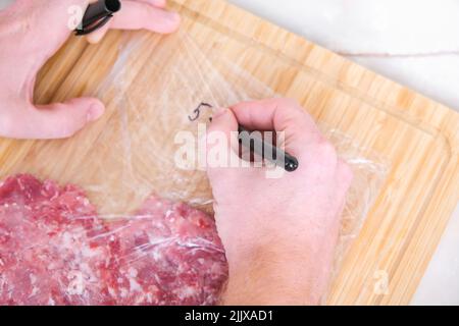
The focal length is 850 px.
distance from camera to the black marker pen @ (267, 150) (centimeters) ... 56.3
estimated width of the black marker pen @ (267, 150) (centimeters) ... 1.1
